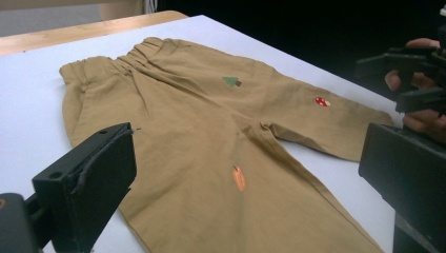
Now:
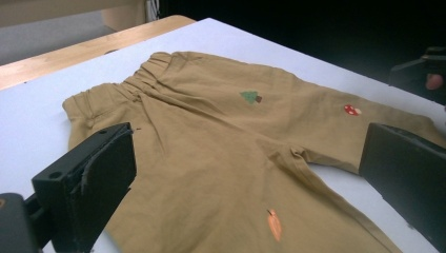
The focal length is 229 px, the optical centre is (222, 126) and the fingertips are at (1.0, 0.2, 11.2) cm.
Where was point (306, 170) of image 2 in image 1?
[272, 139]
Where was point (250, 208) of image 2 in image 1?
[219, 163]
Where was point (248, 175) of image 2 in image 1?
[221, 140]
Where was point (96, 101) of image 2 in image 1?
[90, 70]
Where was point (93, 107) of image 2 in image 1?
[87, 75]
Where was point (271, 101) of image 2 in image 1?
[250, 87]
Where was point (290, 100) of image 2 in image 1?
[267, 87]
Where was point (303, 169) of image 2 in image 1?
[269, 138]
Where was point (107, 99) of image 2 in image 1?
[101, 69]
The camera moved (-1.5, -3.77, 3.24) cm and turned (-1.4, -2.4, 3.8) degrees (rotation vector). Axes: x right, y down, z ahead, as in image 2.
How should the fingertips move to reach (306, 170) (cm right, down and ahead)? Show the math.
Match in image 1: (272, 139)
Lens distortion: small
Without the rotation = (272, 139) rotated by (1.4, 2.4, -3.8) degrees = (283, 130)
Shift in y = 130 - 170 = -40 px
Pixels from centre = 130 - 126 = 4 px
Depth = (focal length * move down - pixels from centre * move ahead) / shift = (229 * (-3.77) - 4 * 3.24) / (-40) = (-863.33 - 12.96) / (-40) = -876.29 / (-40) = 21.9 cm
Right of the camera = (x - centre x) * depth / focal length = (306 - 222) * 21.9 / 229 = 8.0 cm
Down from the camera = (y - centre y) * depth / focal length = (170 - 126) * 21.9 / 229 = 4.2 cm
Offset = (right, down, depth) - fingertips = (8.0, 4.2, 21.9) - (1.0, 0.2, 11.2) = (7.0, 4.0, 10.7) cm
Between the fingers? no
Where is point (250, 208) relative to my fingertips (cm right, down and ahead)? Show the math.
Match in image 1: (219, 163)
Lens distortion: small
Without the rotation = (219, 163) rotated by (1.4, 2.4, -3.8) degrees = (231, 157)
Shift in y = 157 - 208 = -51 px
Pixels from centre = 157 - 126 = 31 px
Depth = (focal length * move down - pixels from centre * move ahead) / shift = (229 * (-3.77) - 31 * 3.24) / (-51) = (-863.33 - 100.44) / (-51) = -963.77 / (-51) = 18.9 cm
Right of the camera = (x - centre x) * depth / focal length = (250 - 222) * 18.9 / 229 = 2.3 cm
Down from the camera = (y - centre y) * depth / focal length = (208 - 126) * 18.9 / 229 = 6.8 cm
Offset = (right, down, depth) - fingertips = (2.3, 6.8, 18.9) - (1.0, 0.2, 11.2) = (1.3, 6.6, 7.7) cm
Between the fingers? no
